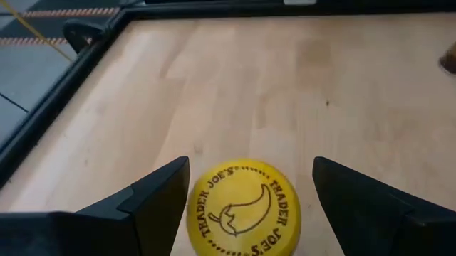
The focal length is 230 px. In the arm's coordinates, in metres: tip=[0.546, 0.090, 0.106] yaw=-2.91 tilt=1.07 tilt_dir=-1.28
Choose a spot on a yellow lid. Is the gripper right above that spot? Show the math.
Yellow lid: at (244, 212)
Where the gripper would land: (251, 170)
Offset right in the picture ≈ -0.004 m
Offset up in the picture ≈ -0.023 m
Picture right, in the arm's axes = (cos(yaw), sin(yaw)) = (cos(-2.91), sin(-2.91)) = (-0.973, -0.230)
Picture up, in the arm's axes = (-sin(yaw), cos(yaw)) = (0.230, -0.973)
Move = offset right × picture right + offset up × picture up = -0.004 × (-0.973, -0.230) + (-0.023) × (0.230, -0.973) = (-0.001, 0.023) m
New position = tip + move = (0.546, 0.090) + (-0.001, 0.023) = (0.545, 0.113) m
Length of the move = √((-0.001)² + 0.023²) = 0.023 m
Lined up (within 0.02 m)? 0.023 ≥ 0.02, so no
